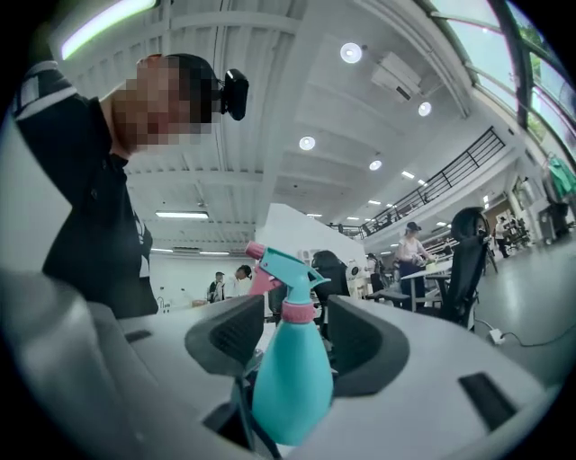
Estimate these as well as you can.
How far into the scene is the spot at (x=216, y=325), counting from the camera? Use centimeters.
4.9 centimeters.
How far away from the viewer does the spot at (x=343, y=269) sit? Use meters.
1.043 meters.
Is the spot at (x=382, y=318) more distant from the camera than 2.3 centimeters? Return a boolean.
True
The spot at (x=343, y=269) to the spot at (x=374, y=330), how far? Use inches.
43.3 inches.
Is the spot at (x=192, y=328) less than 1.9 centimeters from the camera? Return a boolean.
False
